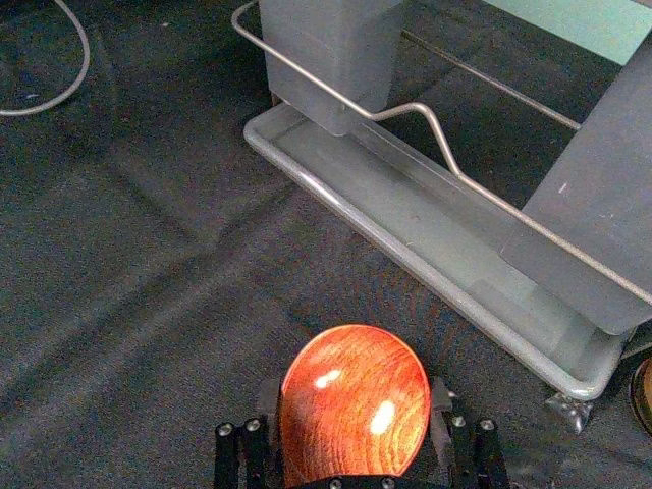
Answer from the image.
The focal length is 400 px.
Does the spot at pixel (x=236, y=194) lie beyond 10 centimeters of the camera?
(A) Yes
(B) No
A
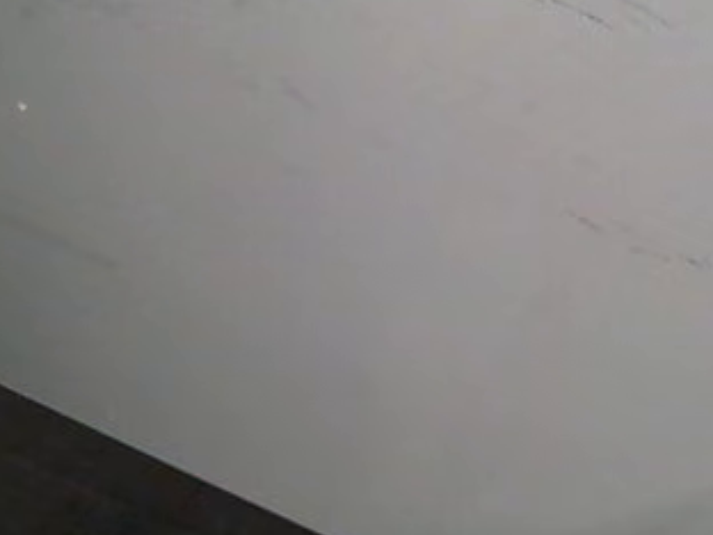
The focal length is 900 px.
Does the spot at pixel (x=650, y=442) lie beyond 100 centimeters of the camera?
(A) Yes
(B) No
B
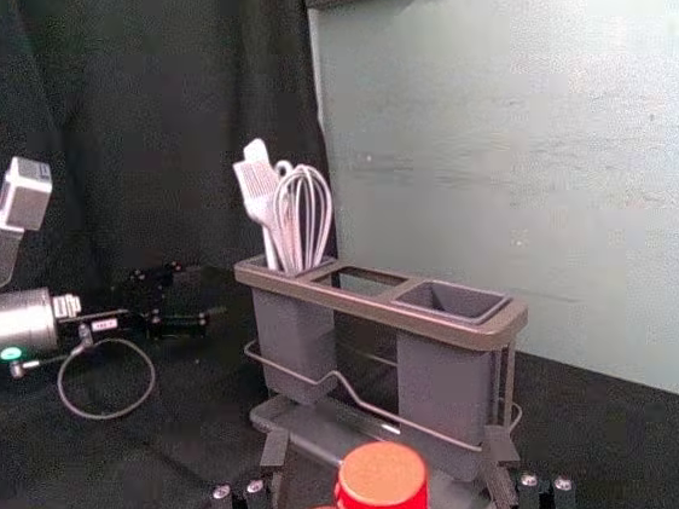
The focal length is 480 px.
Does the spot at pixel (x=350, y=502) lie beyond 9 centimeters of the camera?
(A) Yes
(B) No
A
